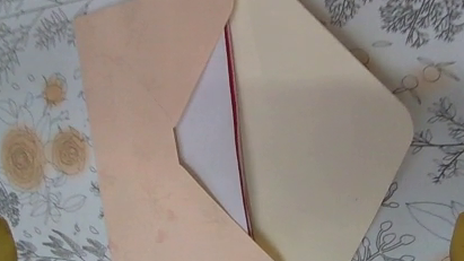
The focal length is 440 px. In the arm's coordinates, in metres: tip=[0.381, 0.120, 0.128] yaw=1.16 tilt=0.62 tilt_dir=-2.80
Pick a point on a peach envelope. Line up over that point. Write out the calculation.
Peach envelope: at (326, 135)
Where the gripper would land: (341, 147)
Error right in the picture: about -0.007 m
Error up in the picture: about 0.006 m
Picture right, in the arm's axes = (cos(yaw), sin(yaw)) = (cos(1.16), sin(1.16)) = (0.399, 0.917)
Picture up, in the arm's axes = (-sin(yaw), cos(yaw)) = (-0.917, 0.399)
Move = error right * picture right + error up * picture up = -0.007 * (0.399, 0.917) + 0.006 * (-0.917, 0.399) = (-0.008, -0.004) m
Goal = tip + move = (0.381, 0.120) + (-0.008, -0.004) = (0.373, 0.116) m
Distance to move = sqrt((-0.008)^2 + (-0.004)^2) = 0.009 m
Already lined up (within 0.02 m)? 0.009 < 0.02, so yes
